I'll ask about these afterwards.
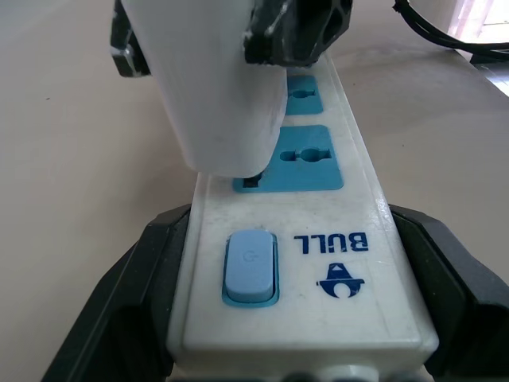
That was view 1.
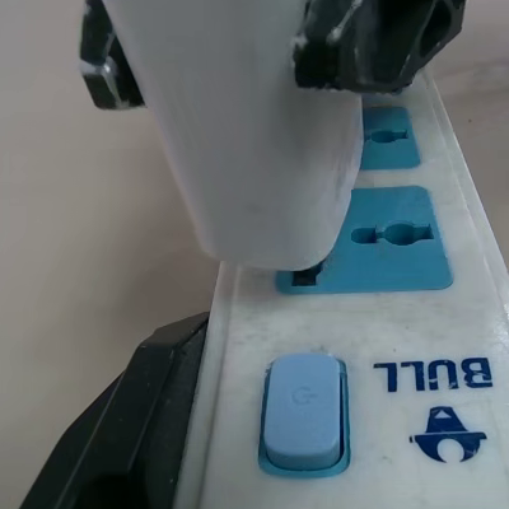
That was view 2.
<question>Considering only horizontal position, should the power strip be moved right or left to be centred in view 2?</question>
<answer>Left</answer>
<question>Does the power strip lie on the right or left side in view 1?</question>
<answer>Right</answer>
